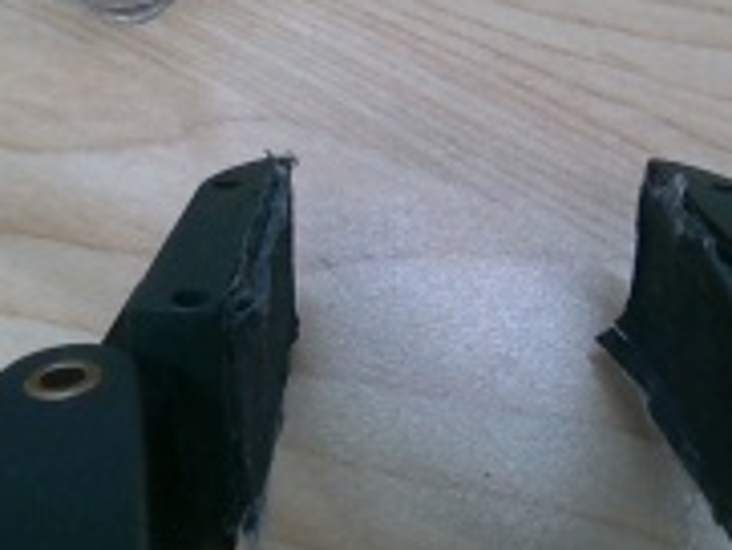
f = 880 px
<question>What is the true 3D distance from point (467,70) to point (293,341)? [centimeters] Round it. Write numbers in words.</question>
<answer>Five centimetres</answer>
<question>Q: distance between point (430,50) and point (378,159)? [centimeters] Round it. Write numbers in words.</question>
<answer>Two centimetres</answer>
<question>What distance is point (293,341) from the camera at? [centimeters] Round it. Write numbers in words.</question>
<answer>Eleven centimetres</answer>
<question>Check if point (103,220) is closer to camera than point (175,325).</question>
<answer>No</answer>
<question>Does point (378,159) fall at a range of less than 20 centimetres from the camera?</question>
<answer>Yes</answer>
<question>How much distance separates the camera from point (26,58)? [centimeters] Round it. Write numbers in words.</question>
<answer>Thirteen centimetres</answer>
